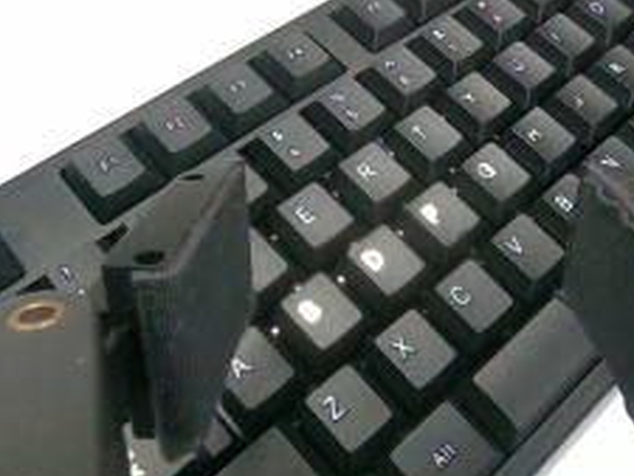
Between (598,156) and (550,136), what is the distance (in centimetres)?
1.3

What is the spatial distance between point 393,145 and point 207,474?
89 mm

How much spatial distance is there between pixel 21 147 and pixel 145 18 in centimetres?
5.8

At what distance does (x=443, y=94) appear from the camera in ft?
0.53

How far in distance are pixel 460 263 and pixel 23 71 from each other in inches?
5.45

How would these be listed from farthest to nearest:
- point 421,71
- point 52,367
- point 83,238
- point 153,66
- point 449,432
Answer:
point 153,66 → point 421,71 → point 83,238 → point 449,432 → point 52,367

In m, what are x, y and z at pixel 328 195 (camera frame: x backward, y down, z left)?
(-0.144, -0.010, -0.003)

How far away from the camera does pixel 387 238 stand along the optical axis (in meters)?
0.14

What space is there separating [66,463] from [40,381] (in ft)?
0.04

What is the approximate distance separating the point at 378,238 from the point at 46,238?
7.4 cm

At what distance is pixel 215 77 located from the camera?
6.32 inches

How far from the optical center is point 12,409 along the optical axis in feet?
0.20

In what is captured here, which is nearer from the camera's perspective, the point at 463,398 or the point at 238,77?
the point at 463,398

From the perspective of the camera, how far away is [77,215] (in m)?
0.14

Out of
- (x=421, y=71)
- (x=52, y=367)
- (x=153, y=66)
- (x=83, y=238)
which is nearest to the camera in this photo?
(x=52, y=367)

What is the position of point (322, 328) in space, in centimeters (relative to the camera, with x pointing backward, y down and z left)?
(-12.9, 1.9, -0.1)

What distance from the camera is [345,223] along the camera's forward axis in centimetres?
14.0

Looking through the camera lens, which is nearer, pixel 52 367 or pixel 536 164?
pixel 52 367

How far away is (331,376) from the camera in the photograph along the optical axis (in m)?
0.13

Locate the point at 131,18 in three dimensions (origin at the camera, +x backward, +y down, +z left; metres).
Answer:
(-0.200, -0.069, 0.058)

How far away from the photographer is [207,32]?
19.8 centimetres

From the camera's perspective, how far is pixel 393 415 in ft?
0.40
